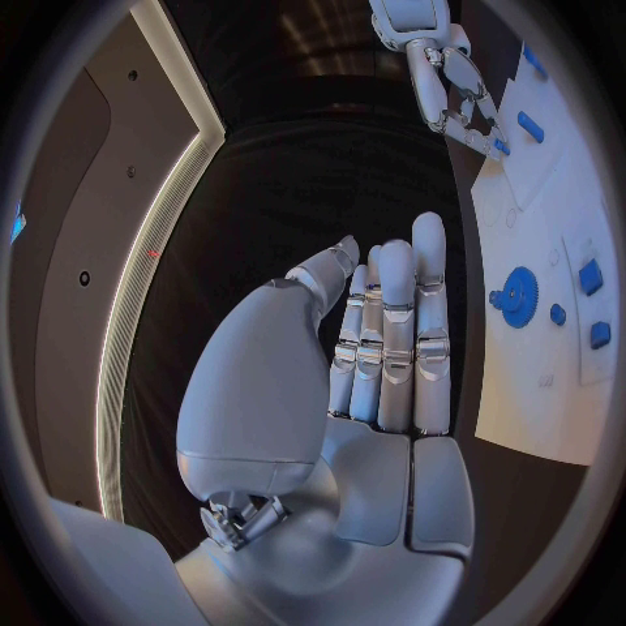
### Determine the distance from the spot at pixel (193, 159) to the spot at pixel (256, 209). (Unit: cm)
117 centimeters.

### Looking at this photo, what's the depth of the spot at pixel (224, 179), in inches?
45 inches.

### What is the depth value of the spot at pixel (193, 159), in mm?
1239 millimeters.

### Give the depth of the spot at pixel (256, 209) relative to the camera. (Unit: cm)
92 centimeters.

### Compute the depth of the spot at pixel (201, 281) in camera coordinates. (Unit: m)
0.90 meters.

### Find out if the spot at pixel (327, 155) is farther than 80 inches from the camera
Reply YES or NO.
NO.

